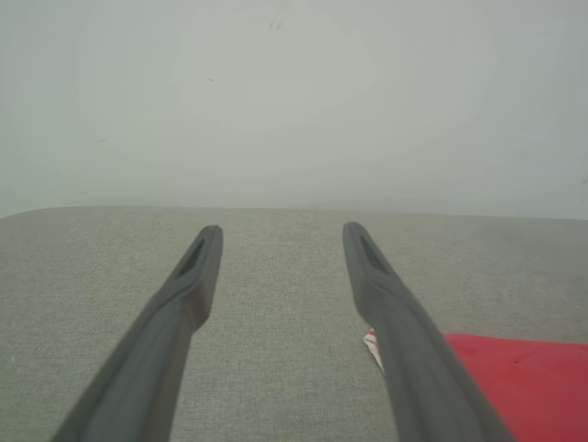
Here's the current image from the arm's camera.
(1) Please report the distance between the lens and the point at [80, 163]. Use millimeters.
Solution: 597 mm.
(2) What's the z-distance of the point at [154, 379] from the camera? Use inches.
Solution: 2.4 in.
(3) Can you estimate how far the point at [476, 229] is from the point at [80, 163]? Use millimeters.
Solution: 722 mm.
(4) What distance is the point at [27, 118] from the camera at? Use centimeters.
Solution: 54.8 cm.
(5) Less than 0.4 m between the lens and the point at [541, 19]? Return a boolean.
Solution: False
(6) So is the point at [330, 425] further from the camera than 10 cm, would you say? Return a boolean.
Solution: True
